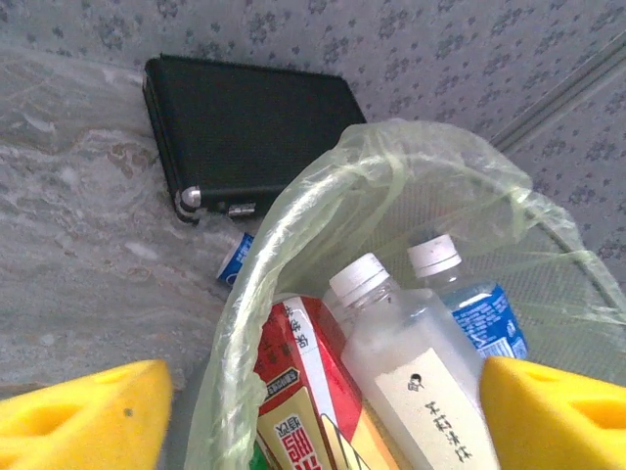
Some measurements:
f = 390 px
Measure the straight-line distance from pixel x=177, y=157 to the cream label near x=432, y=406. Give it in centimetres. Tell me briefly.
Close to 34.3 centimeters.
Measure the straight-line distance from pixel x=608, y=334 to the blue-labelled bottle near x=489, y=321. Give it in centimetres. Tell me briefly.
Close to 8.3 centimeters.
Measure the straight-line distance from pixel x=358, y=152 to pixel x=306, y=342. Give it in centimetres. Tell me briefly.
Close to 10.0 centimeters.
Measure the straight-line distance from pixel x=39, y=190 to pixel x=446, y=334. Give it in centimetres. Tell me briefly.
Close to 40.2 centimeters.
does the cream label near x=432, y=406 sit further than 30 centimeters away from the lens
No
